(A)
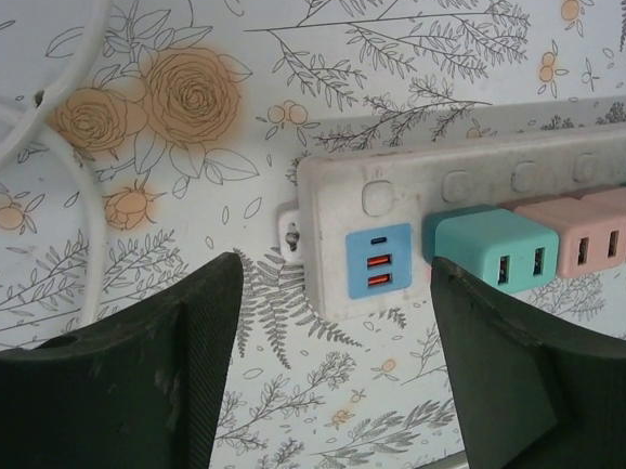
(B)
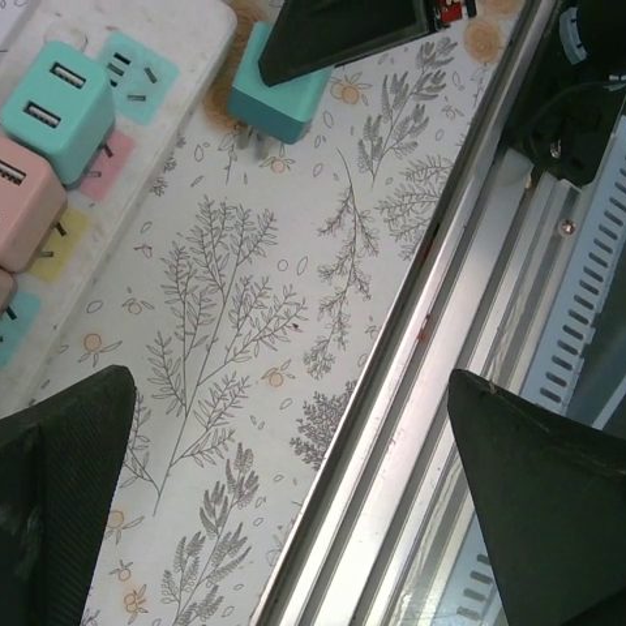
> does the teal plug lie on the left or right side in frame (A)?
right
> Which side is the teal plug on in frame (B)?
left
